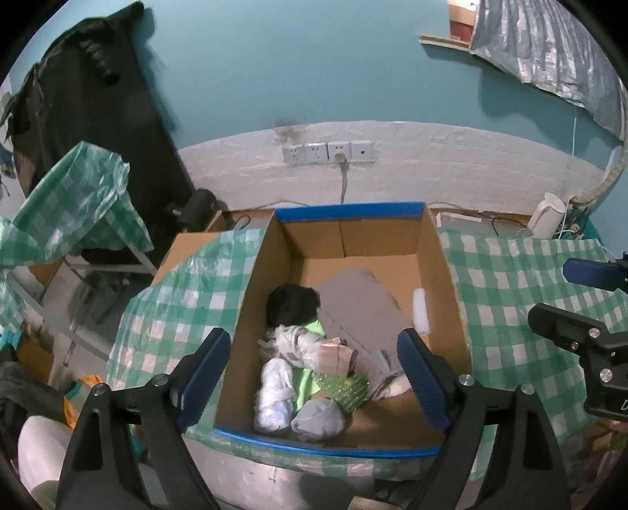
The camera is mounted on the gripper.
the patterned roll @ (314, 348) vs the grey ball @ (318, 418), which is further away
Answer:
The patterned roll.
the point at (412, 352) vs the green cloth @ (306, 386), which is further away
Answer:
The green cloth @ (306, 386).
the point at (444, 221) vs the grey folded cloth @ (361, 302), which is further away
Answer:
The point at (444, 221).
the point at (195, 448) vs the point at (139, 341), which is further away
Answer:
The point at (139, 341).
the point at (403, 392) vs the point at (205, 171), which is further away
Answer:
The point at (205, 171).
